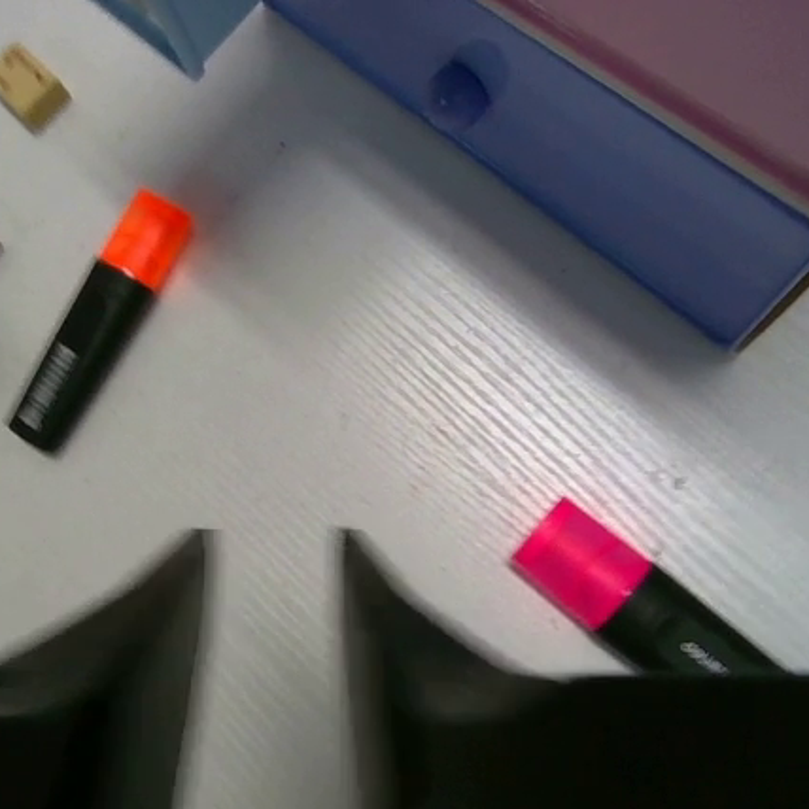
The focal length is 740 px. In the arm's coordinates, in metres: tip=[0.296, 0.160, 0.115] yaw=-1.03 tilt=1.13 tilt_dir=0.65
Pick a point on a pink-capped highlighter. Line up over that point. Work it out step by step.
Pink-capped highlighter: at (628, 594)
Spot straight below the gripper: (359, 583)
Error right in the image ~ 0.081 m
Error up in the image ~ -0.005 m
Image right, in the arm's axes = (cos(yaw), sin(yaw)) = (cos(-1.03), sin(-1.03)) = (0.515, -0.857)
Image up, in the arm's axes = (-sin(yaw), cos(yaw)) = (0.857, 0.515)
Move = error right * image right + error up * image up = 0.081 * (0.515, -0.857) + (-0.005) * (0.857, 0.515) = (0.037, -0.072) m
Target = tip + move = (0.296, 0.160) + (0.037, -0.072) = (0.333, 0.088) m
Length of the move = sqrt(0.037**2 + (-0.072)**2) = 0.081 m
Lined up before the move (within 0.02 m)? 0.081 >= 0.02, so no
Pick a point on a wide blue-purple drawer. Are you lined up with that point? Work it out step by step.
Wide blue-purple drawer: at (590, 142)
Spot straight below the gripper: (359, 583)
Error right in the image ~ 0.075 m
Error up in the image ~ 0.115 m
Image right, in the arm's axes = (cos(yaw), sin(yaw)) = (cos(-1.03), sin(-1.03)) = (0.515, -0.857)
Image up, in the arm's axes = (-sin(yaw), cos(yaw)) = (0.857, 0.515)
Move = error right * image right + error up * image up = 0.075 * (0.515, -0.857) + 0.115 * (0.857, 0.515) = (0.137, -0.005) m
Target = tip + move = (0.296, 0.160) + (0.137, -0.005) = (0.433, 0.155) m
Length of the move = sqrt(0.137**2 + (-0.005)**2) = 0.137 m
Lined up (within 0.02 m)? 0.137 >= 0.02, so no
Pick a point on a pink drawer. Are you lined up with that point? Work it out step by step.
Pink drawer: at (760, 76)
Spot straight below the gripper: (359, 583)
Error right in the image ~ 0.098 m
Error up in the image ~ 0.089 m
Image right, in the arm's axes = (cos(yaw), sin(yaw)) = (cos(-1.03), sin(-1.03)) = (0.515, -0.857)
Image up, in the arm's axes = (-sin(yaw), cos(yaw)) = (0.857, 0.515)
Move = error right * image right + error up * image up = 0.098 * (0.515, -0.857) + 0.089 * (0.857, 0.515) = (0.127, -0.038) m
Target = tip + move = (0.296, 0.160) + (0.127, -0.038) = (0.423, 0.122) m
Length of the move = sqrt(0.127**2 + (-0.038)**2) = 0.133 m
Lined up (within 0.02 m)? 0.133 >= 0.02, so no
